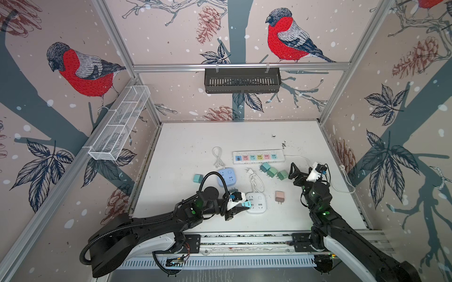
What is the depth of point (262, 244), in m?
0.761
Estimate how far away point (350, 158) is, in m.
0.963
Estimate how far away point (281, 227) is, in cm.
79.5
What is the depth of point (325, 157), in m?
1.032
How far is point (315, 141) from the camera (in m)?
1.113
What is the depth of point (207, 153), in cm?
106.0
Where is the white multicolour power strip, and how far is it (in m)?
(259, 157), 1.006 m
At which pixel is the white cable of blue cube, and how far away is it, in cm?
(217, 151), 106.5 cm
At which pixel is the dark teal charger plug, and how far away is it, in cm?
(265, 166), 96.9 cm
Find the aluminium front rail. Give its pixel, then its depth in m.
(230, 244), 0.761 m
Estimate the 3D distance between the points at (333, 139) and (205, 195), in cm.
95.9
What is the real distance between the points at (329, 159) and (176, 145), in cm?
94.7
